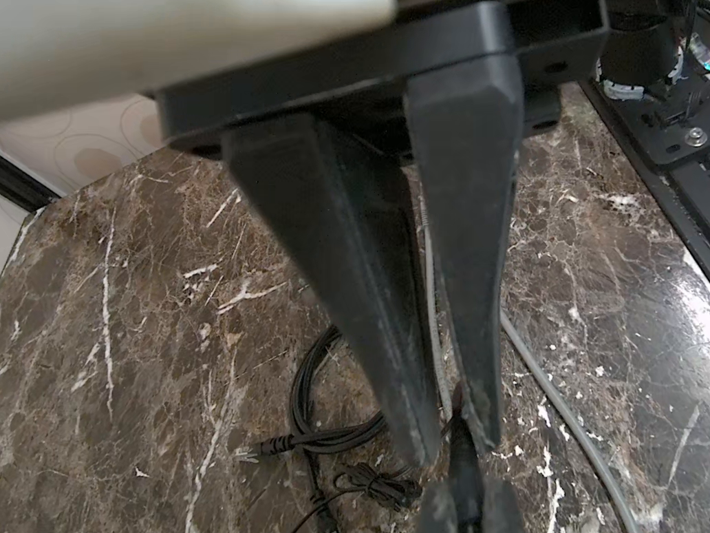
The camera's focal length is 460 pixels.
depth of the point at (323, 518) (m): 0.311
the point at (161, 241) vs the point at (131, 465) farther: point at (161, 241)
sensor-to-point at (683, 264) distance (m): 0.268
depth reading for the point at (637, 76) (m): 0.321
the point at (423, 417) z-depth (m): 0.107
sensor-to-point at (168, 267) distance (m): 0.536
